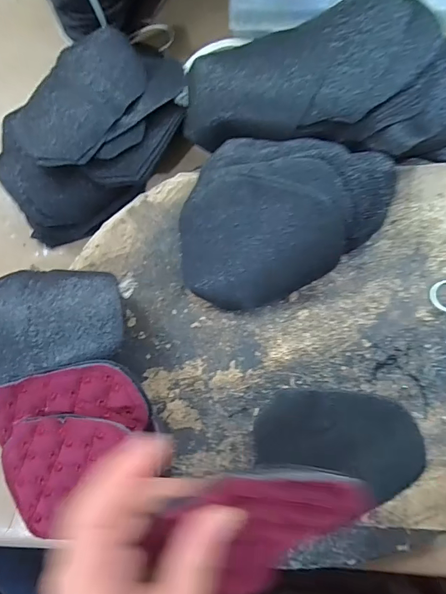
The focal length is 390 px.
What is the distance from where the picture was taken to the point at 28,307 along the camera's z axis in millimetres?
258

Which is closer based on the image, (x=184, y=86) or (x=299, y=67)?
(x=299, y=67)

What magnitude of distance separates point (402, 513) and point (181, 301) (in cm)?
20.3

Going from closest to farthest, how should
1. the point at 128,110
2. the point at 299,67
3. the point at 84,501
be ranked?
the point at 84,501 → the point at 299,67 → the point at 128,110

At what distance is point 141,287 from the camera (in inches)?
11.41

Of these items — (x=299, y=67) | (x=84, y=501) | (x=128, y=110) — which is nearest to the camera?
(x=84, y=501)

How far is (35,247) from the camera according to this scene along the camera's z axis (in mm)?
317

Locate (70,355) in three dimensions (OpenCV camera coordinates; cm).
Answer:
(-9.9, 3.8, 24.7)

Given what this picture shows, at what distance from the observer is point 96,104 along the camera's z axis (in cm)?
27.3

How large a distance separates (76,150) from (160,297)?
0.117m

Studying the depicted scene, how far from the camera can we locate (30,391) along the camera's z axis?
0.250 metres

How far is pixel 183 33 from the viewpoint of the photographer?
33.5 centimetres

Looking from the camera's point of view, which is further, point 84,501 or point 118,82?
point 118,82

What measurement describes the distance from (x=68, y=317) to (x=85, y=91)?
0.526ft

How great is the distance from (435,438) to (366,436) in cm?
4.4

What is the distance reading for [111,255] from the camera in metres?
0.297

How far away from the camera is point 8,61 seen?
0.351m

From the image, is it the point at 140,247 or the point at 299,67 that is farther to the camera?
the point at 140,247

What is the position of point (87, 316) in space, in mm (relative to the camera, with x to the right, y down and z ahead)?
(-88, 13, 247)

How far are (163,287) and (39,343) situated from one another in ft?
0.305

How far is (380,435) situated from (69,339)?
213 mm

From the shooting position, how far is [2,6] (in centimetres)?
35.5

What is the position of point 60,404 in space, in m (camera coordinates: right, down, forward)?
(-0.108, 0.072, 0.252)
